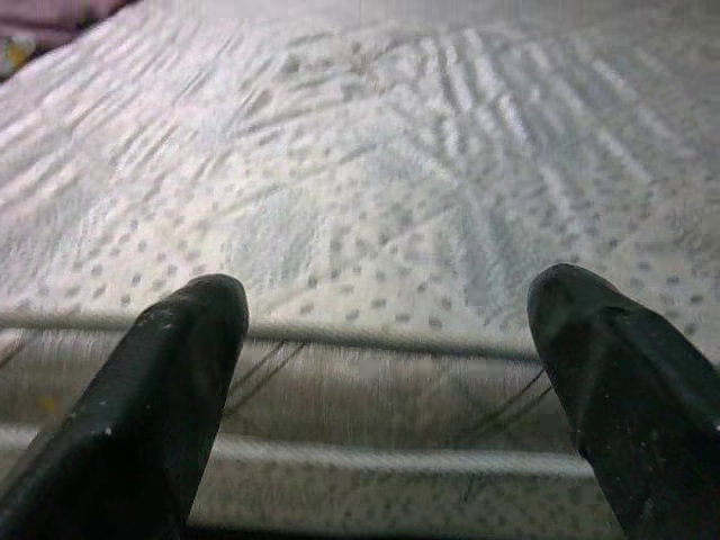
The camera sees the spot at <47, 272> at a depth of 283 millimeters.
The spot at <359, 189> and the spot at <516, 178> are 126 millimeters apart.
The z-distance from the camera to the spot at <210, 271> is 283 millimeters.
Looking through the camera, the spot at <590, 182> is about 359 millimeters away.
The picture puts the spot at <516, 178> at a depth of 362 millimeters.
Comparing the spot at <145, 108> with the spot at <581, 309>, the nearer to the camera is the spot at <581, 309>.
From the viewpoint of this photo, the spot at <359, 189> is 348 millimeters away.
